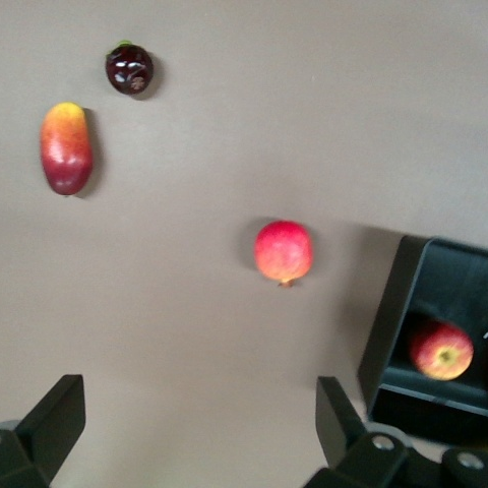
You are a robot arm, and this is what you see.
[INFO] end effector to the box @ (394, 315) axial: 303 mm.
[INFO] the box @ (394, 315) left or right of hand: Right.
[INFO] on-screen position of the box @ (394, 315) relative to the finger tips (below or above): Above.
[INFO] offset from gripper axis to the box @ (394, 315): Right by 213 mm, down by 45 mm.
